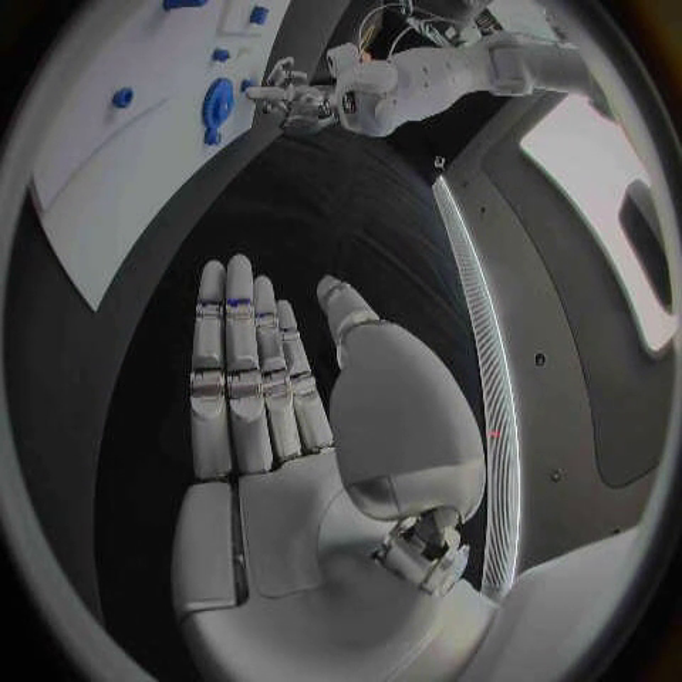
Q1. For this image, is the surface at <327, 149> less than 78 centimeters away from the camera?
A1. No

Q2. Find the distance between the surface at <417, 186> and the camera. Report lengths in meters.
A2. 1.863

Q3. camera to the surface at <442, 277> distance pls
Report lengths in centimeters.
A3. 136.1

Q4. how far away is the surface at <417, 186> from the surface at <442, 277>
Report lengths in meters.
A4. 1.169

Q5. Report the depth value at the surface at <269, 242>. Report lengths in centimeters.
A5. 71.0

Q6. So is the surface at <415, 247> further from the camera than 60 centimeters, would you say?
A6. Yes

